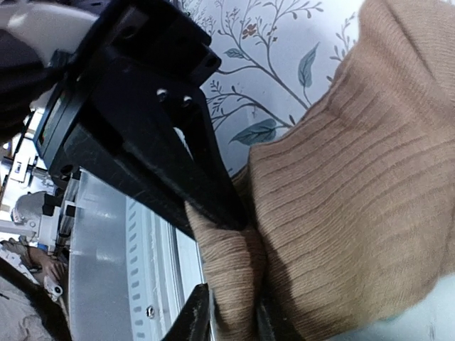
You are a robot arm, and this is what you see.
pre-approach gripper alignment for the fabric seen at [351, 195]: 1.6 inches to the right / 1.9 inches up
